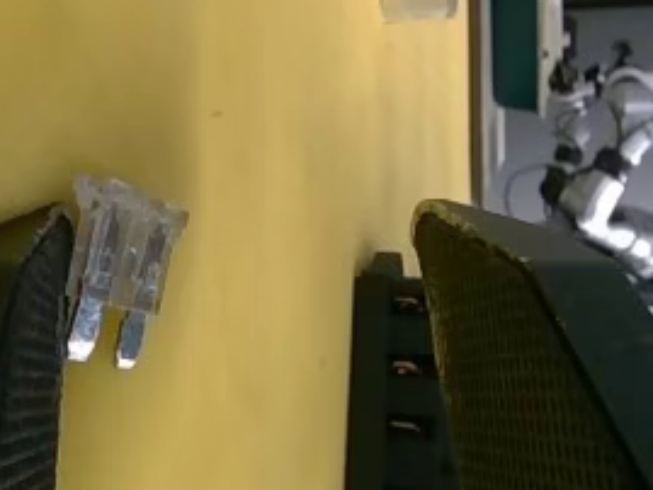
Prompt: Along the viewing direction, how far away is the grey fuse at pixel x=125, y=263 in centimetres? Round it.
Response: About 10 centimetres.

Prompt: Along the viewing direction, how far away is point x=195, y=187 in centimetres? Round it.
Response: It's 13 centimetres away.

Prompt: Given point x=40, y=61 and point x=185, y=200, return the one closer to the camera.
Response: Point x=40, y=61 is nearer the lens.

Prompt: Which one is closer up, point x=581, y=486 or point x=401, y=479?
Response: That would be point x=581, y=486.

Prompt: Where along the depth axis is point x=231, y=3, counting from the camera in centimetres? Round it.
Response: Roughly 15 centimetres.

Prompt: How far back from the lens is point x=239, y=481 in centimetres? Round it.
Response: About 15 centimetres.

Prompt: Could you tell me how far apart the grey fuse at pixel x=125, y=263 and point x=239, y=481 really are in centimetres? Round it.
Response: Roughly 6 centimetres in a straight line.

